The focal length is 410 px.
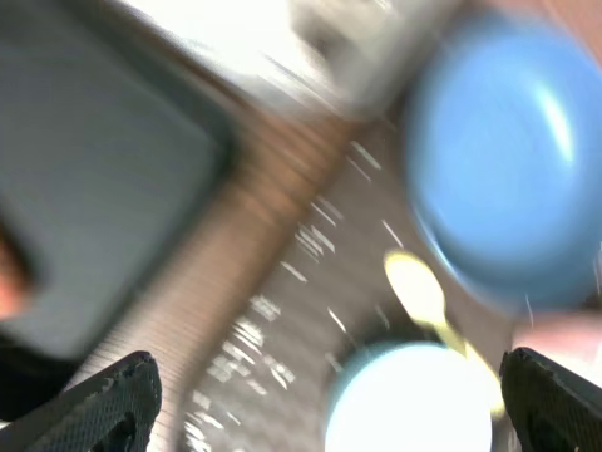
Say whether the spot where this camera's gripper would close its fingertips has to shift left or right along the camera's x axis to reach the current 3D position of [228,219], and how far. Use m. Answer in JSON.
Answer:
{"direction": "left", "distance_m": 0.051}

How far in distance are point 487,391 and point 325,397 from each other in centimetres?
14.4

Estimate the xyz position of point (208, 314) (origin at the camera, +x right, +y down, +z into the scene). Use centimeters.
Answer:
(-5.8, 5.6, 26.4)

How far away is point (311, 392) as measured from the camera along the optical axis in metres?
0.28

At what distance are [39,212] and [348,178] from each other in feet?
0.61

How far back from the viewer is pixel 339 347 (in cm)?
28.8

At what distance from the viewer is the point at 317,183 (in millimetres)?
280

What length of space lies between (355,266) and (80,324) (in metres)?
0.17

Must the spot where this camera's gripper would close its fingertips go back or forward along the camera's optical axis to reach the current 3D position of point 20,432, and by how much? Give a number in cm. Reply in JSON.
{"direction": "back", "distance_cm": 3.3}

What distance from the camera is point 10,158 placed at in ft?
0.75

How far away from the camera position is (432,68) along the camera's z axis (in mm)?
304

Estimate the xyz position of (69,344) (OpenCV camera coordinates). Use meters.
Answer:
(-0.130, 0.067, 0.238)

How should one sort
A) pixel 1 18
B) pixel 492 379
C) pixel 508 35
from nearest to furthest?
1. pixel 1 18
2. pixel 508 35
3. pixel 492 379

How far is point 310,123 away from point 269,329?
0.464ft

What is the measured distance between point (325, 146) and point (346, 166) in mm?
20

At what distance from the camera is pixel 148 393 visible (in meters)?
0.09

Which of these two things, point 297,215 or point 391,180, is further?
point 391,180

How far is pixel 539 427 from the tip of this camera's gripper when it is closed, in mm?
46

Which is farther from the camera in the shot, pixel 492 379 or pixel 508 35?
pixel 492 379

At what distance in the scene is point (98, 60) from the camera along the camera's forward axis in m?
0.24

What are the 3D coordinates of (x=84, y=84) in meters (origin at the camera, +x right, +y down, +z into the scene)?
(-0.121, -0.079, 0.236)

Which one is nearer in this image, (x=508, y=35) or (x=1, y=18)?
(x=1, y=18)

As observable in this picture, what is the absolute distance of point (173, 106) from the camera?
250mm

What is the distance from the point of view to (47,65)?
230 millimetres

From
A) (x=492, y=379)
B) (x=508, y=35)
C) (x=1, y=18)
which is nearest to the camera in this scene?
(x=1, y=18)

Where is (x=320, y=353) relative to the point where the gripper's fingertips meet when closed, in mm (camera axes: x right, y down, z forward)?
(8, 55, 189)

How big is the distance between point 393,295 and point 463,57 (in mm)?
178
